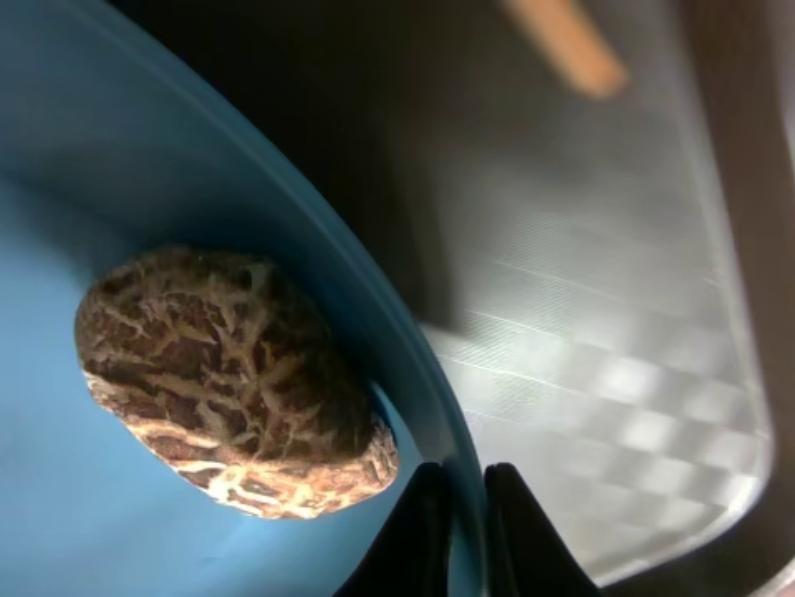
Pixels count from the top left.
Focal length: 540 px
TCP to the dark brown serving tray @ (630, 334) along tool axis (cm):
3.3
TCP to the big round dark blue plate @ (33, 218) along tool axis (cm):
2.1
sideways offset of the big round dark blue plate @ (33, 218) from fingertips (cm; use signs: + is left):
7.7
the dark brown serving tray @ (630, 334) sideways distance from gripper (cm; count left as positive):
-3.7
